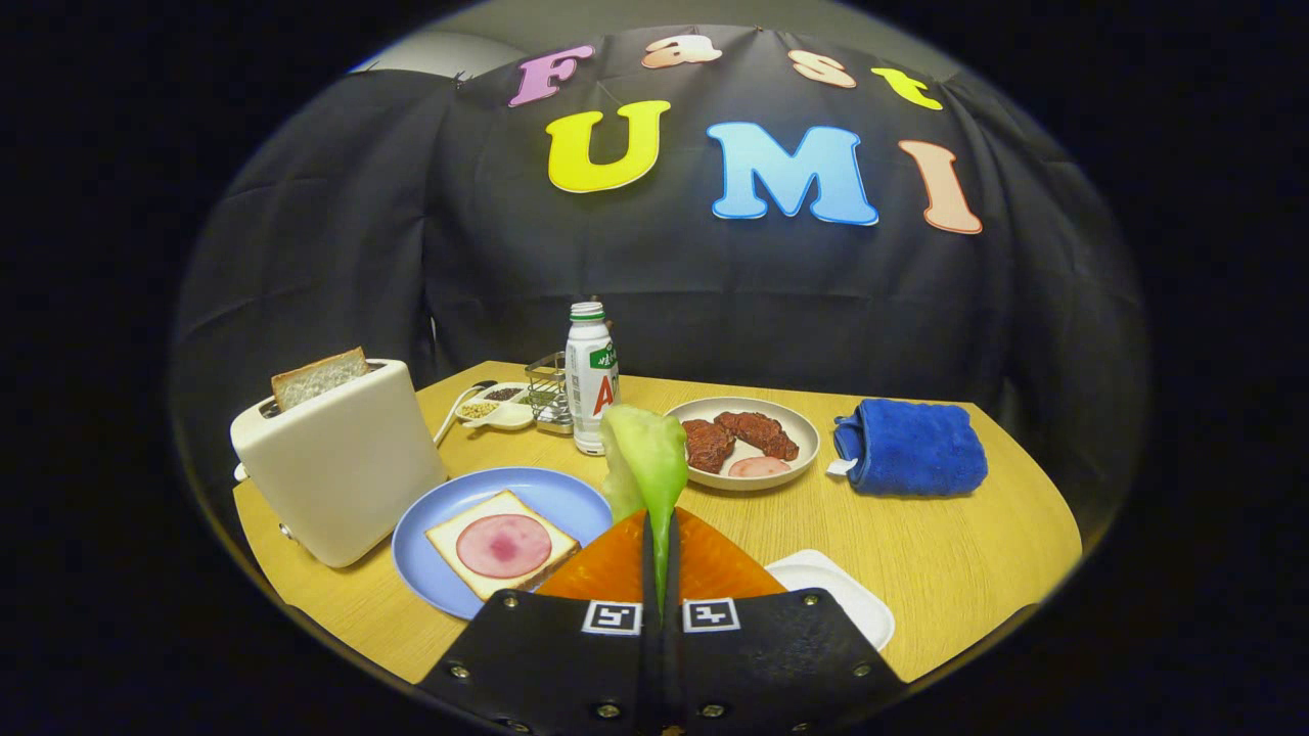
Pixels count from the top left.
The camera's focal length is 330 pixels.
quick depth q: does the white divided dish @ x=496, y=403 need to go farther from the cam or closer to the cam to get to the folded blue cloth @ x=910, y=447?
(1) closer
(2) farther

1

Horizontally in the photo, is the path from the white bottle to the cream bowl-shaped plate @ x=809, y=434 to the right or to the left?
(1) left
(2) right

2

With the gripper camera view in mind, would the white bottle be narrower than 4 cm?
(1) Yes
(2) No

2

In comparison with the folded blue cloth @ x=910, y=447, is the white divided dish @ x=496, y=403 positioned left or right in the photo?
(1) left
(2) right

1

